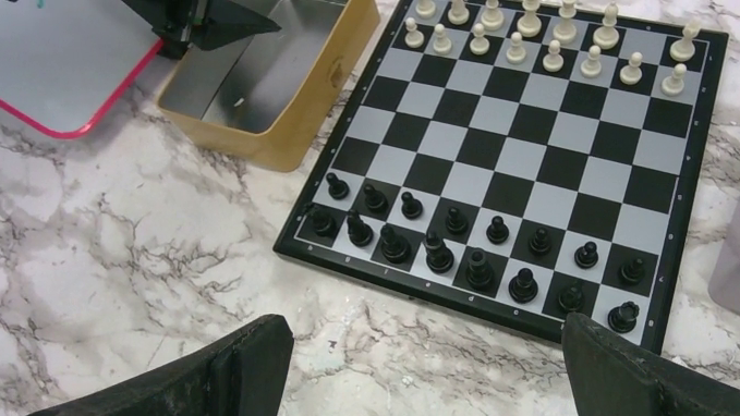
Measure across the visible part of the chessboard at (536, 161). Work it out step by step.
Physical size ≈ 27.8 cm
Opposite edges: (343, 114), (692, 200)
Size in the image = √((692 - 343)² + (200 - 114)²) = 359 px
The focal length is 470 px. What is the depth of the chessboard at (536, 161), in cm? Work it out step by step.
Distance from the camera = focal length · physical size / size in the image = 470 · 27.8 / 359 = 36.4 cm
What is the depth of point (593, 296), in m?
0.31
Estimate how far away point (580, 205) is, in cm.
33.8
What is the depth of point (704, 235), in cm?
33.5
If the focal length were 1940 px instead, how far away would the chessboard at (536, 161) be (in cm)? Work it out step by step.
Distance from the camera = focal length · physical size / size in the image = 1940 · 27.8 / 359 = 150.2 cm
